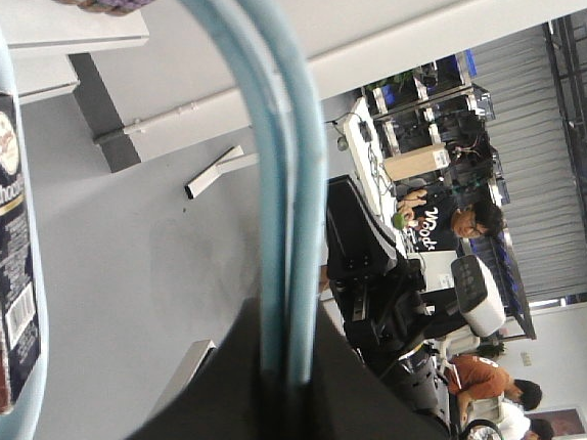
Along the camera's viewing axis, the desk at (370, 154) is 204 cm out.
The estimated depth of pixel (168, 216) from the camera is 193 cm.
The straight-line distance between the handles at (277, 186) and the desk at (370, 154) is 200 cm.
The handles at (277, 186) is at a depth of 8 cm.
